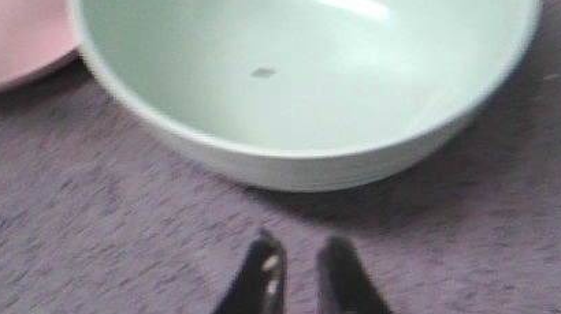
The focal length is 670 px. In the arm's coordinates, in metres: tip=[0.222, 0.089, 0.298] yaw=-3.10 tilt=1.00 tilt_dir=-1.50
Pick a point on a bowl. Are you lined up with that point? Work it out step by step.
Bowl: at (308, 0)
Spot straight below the gripper: (300, 284)
Gap right in the picture ≈ 0.001 m
Gap up in the picture ≈ 0.228 m
Picture right, in the arm's axes = (cos(yaw), sin(yaw)) = (cos(-3.10), sin(-3.10)) = (-0.999, -0.042)
Picture up, in the arm's axes = (-sin(yaw), cos(yaw)) = (0.042, -0.999)
Move = gap right × picture right + gap up × picture up = 0.001 × (-0.999, -0.042) + 0.228 × (0.042, -0.999) = (0.009, -0.228) m
New position = tip + move = (0.222, 0.089) + (0.009, -0.228) = (0.231, -0.139) m
Distance to move = √(0.009² + (-0.228)²) = 0.228 m
Lined up (within 0.02 m)? 0.228 ≥ 0.02, so no
